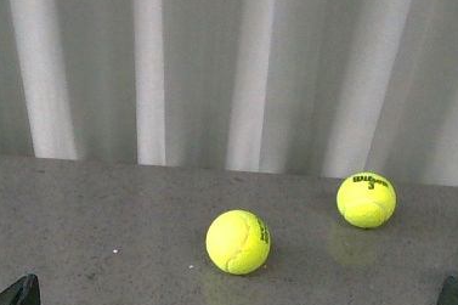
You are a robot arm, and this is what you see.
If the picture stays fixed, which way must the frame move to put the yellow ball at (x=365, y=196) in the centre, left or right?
right
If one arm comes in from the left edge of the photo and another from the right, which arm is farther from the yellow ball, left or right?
left
